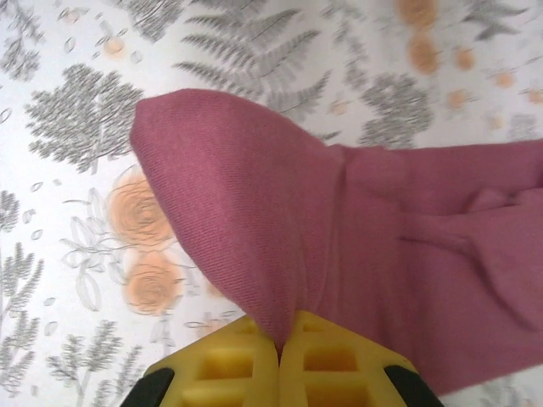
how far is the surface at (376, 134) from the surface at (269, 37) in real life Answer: 9.7 centimeters
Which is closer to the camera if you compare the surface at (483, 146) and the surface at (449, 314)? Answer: The surface at (449, 314)
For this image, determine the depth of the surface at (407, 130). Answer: 24.0 centimeters
